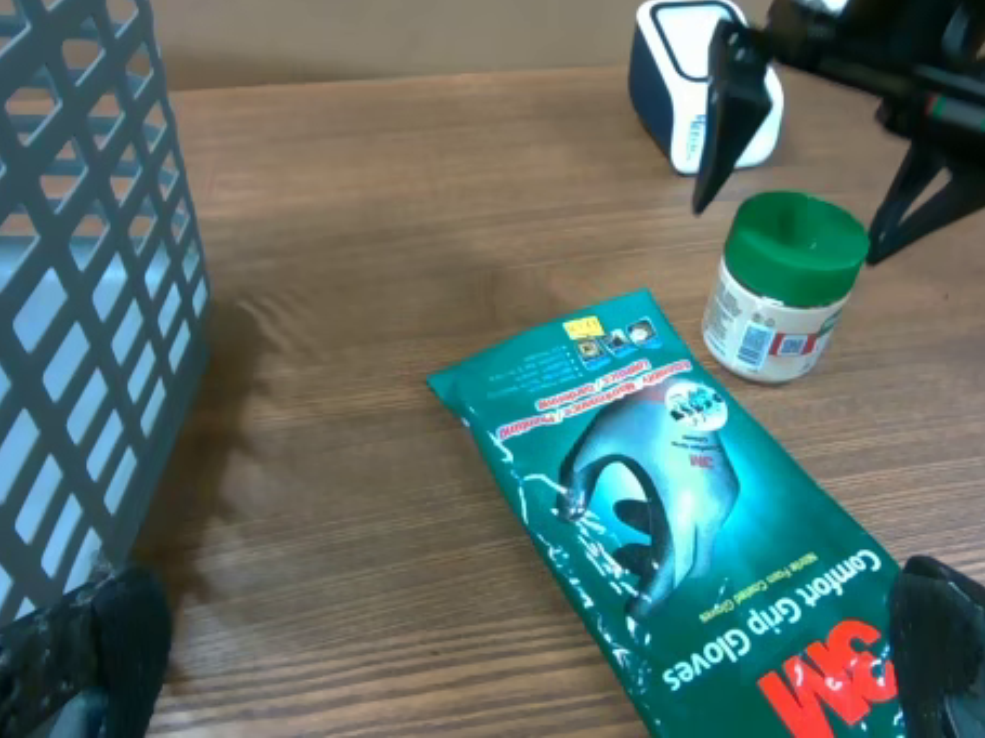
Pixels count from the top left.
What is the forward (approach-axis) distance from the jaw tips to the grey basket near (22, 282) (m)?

0.111 metres in the pointing direction.

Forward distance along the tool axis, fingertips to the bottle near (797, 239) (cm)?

Around 26.1 centimetres forward.

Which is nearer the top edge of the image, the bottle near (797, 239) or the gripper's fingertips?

The bottle near (797, 239) is closer to the top edge than the gripper's fingertips.

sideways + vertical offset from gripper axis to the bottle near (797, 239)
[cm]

You'd move 12.9 centimetres to the right and 3.0 centimetres down.

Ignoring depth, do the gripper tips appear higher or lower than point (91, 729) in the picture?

In the picture, the gripper tips appear higher than point (91, 729).

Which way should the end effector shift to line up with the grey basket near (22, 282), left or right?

It's left for the grey basket near (22, 282).

